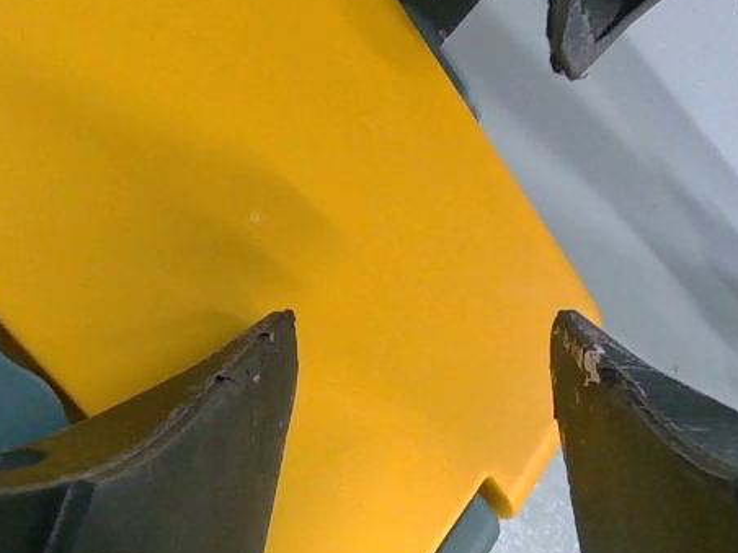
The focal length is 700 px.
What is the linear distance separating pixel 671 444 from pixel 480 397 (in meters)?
0.107

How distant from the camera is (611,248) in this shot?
0.458m

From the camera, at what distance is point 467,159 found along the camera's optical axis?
19.2 cm

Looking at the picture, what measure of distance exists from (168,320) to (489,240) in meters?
0.089

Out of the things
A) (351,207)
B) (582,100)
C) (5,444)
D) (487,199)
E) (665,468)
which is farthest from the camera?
(582,100)

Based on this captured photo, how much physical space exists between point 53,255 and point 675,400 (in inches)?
4.28

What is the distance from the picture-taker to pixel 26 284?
13.0 cm

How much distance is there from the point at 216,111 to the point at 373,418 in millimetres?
78

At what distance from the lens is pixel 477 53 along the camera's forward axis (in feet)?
1.351

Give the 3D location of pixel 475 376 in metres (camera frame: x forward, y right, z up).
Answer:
(0.183, 0.028, -0.026)

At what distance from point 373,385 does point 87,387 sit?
2.46 inches

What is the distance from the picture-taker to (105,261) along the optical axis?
0.454ft

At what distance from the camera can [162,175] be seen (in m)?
0.146

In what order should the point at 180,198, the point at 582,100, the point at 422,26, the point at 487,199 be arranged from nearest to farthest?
1. the point at 180,198
2. the point at 487,199
3. the point at 422,26
4. the point at 582,100

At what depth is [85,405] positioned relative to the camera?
13.2 centimetres

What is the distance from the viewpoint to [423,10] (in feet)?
0.798

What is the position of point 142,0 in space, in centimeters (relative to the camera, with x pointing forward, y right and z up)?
(14.7, -4.7, 5.8)

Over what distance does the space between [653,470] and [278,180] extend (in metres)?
0.107

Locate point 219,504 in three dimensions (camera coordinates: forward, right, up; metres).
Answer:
(0.101, -0.020, -0.031)

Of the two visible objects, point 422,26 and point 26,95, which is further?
point 422,26

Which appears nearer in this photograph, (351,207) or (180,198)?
(180,198)

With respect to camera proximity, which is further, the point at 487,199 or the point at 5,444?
the point at 487,199

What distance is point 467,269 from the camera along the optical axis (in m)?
0.186
